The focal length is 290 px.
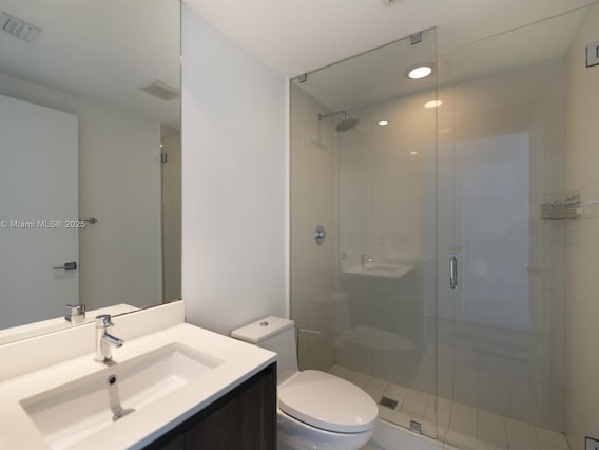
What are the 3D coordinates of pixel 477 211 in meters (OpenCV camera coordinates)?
(1.24, -0.09, 2.07)

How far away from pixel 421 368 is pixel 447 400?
0.85ft

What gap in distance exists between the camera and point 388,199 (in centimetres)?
225

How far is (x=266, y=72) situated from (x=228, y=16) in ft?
1.59

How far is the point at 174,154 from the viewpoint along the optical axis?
4.31 feet

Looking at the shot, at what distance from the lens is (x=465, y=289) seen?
6.90 ft

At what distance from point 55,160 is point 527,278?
8.61 ft

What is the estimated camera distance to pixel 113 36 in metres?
1.14

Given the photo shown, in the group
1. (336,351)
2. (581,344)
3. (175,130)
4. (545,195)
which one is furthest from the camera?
(336,351)

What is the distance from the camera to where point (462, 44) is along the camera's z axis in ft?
5.79

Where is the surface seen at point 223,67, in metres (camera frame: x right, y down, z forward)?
(-0.42, -0.85, 1.53)

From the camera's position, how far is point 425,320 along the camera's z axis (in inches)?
83.7

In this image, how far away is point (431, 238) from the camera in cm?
216

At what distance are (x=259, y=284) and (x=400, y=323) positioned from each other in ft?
3.71

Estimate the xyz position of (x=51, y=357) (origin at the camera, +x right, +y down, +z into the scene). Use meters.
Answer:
(-0.82, 0.44, 0.91)

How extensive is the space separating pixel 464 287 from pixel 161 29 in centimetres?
239

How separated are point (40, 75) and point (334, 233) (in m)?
1.91

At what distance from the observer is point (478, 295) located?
2.08m

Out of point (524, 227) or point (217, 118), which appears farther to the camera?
point (524, 227)

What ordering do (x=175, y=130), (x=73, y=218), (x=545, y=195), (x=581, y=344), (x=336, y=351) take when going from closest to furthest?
(x=73, y=218)
(x=175, y=130)
(x=581, y=344)
(x=545, y=195)
(x=336, y=351)

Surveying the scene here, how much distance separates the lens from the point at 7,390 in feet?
2.51

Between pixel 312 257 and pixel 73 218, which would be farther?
pixel 312 257

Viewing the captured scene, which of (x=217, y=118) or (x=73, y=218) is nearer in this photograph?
(x=73, y=218)
